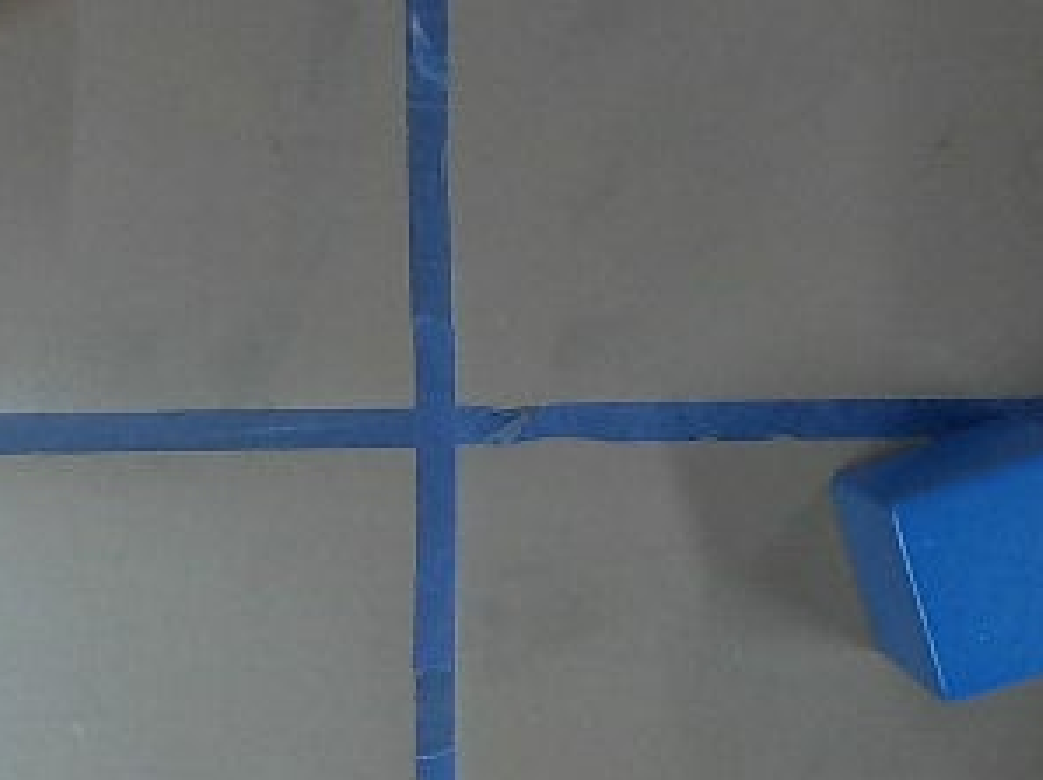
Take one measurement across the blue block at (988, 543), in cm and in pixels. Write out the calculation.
True span ≈ 6.2 cm
Endpoints: (955, 433), (1030, 678)
Span in pixels = √((1030 - 955)² + (678 - 433)²) = 256 px
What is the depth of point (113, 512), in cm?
40.3
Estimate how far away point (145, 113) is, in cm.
38.7
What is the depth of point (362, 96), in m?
0.39
